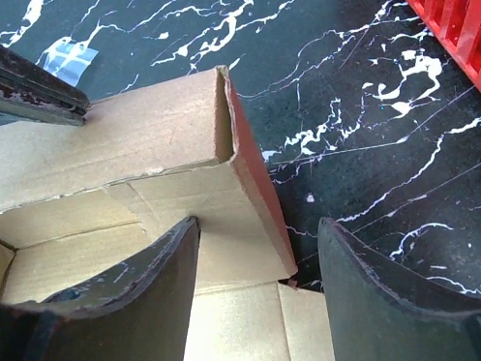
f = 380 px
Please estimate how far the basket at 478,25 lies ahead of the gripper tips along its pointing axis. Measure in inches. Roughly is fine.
roughly 3 in
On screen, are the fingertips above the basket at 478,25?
no
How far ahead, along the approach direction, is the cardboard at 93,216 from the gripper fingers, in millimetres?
roughly 29 mm
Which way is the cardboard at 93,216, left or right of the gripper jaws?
left
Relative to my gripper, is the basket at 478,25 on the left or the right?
right
